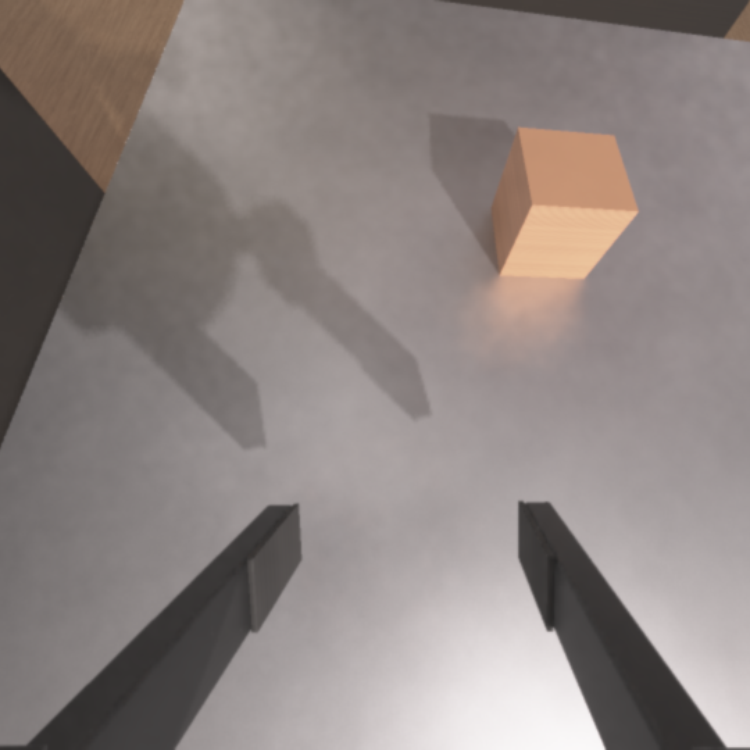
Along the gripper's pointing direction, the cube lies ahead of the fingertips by 6.5 centimeters.
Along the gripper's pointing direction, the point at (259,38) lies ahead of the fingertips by 18.7 centimeters.
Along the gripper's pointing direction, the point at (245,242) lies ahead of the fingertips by 9.9 centimeters.
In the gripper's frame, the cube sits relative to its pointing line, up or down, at 13.3 centimeters up.
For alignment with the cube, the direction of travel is right.
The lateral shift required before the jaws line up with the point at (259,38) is 12.9 centimeters left.
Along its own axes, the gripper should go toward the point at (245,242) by 10.3 centimeters left and 12.4 centimeters up.
